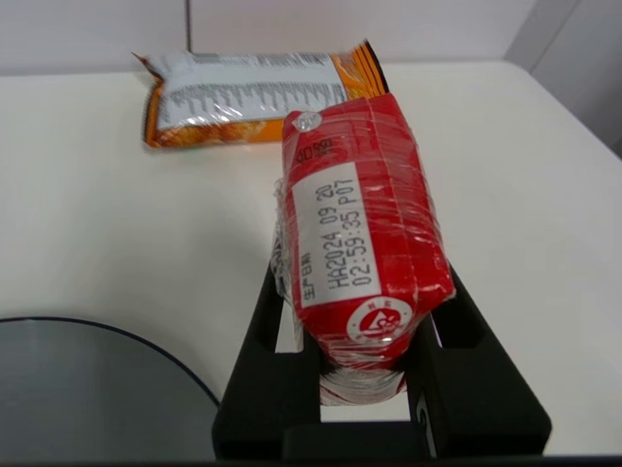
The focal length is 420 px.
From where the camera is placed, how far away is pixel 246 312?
26.2 cm

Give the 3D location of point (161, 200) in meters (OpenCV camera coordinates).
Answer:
(-0.108, -0.024, 0.307)

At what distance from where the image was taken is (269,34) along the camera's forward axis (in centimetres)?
42.8

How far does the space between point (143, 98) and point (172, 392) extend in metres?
0.270

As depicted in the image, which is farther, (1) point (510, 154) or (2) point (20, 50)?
(1) point (510, 154)

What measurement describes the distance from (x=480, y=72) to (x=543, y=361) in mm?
389

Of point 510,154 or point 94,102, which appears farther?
point 510,154

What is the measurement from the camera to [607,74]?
714 millimetres

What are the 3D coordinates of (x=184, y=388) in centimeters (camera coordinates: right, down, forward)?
(-6.6, 8.1, 21.9)

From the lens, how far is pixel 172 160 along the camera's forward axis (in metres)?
0.335

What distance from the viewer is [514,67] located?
558 mm

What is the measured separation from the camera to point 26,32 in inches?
13.52

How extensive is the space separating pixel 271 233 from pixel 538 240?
0.226m

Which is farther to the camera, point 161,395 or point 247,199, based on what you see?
point 247,199

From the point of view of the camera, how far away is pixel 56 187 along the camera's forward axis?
0.299 meters

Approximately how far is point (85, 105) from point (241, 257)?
20.3cm

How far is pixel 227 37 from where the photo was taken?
16.27 inches
